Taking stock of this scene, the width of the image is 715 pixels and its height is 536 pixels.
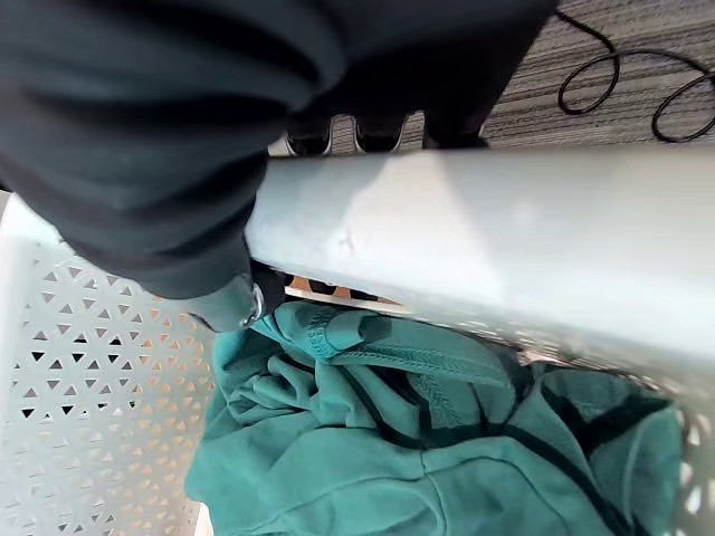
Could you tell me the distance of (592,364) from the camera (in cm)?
11.7

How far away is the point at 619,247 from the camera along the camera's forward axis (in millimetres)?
46

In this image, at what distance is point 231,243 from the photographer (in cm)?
6.8

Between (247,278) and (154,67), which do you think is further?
(247,278)

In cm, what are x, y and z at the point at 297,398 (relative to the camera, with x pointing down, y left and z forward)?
(5.4, 2.3, 15.5)

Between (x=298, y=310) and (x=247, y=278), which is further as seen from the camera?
(x=298, y=310)

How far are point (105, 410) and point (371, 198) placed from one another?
0.216m

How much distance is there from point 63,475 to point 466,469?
21.0 centimetres

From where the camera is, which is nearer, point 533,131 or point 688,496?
point 688,496

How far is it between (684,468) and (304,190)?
133 millimetres

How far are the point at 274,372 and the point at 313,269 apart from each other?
0.106m

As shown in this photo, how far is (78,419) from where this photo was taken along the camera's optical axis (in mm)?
176

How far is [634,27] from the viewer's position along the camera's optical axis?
0.477 m

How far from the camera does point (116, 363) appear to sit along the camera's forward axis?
0.613 feet

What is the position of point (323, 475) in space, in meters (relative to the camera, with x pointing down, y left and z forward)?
(0.077, 0.010, 0.133)

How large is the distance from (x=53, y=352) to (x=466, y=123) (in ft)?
0.654

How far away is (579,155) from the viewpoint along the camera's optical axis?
0.166ft

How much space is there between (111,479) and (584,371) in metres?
0.260

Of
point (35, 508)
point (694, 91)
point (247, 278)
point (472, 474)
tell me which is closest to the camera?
point (247, 278)

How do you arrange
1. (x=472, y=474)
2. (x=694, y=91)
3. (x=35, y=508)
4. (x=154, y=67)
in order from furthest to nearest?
(x=694, y=91) > (x=35, y=508) > (x=472, y=474) > (x=154, y=67)

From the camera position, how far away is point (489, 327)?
72 millimetres

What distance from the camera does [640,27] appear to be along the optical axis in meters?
0.472

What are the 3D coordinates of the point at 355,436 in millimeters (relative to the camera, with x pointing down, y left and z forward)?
(61, -3, 133)
